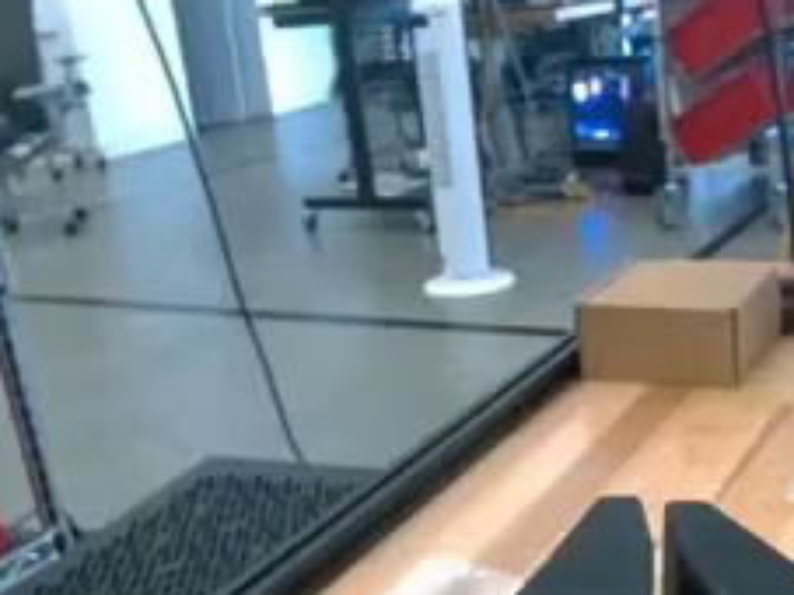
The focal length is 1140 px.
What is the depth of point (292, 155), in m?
5.25
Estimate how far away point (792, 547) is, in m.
0.51
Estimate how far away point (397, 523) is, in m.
0.57
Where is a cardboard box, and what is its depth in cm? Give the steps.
Location: (680, 320)
Endpoints: (578, 325), (778, 325)
Size in the image = 778 - 578 = 200 px
Physical size ≈ 13.2 cm
Distance = focal length * physical size / size in the image = 1140 * 13.2 / 200 = 75.2 cm
